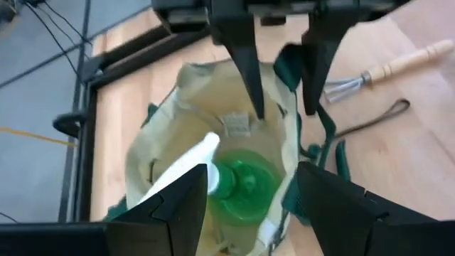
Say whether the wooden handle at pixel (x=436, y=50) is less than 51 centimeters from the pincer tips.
Yes.
